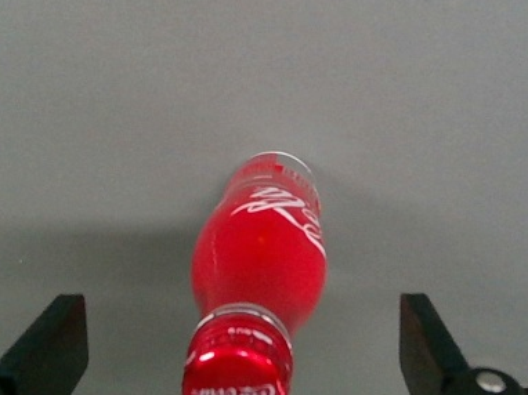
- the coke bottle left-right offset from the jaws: right 6 mm
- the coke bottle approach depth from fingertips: 19 mm
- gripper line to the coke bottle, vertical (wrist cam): up 8 mm
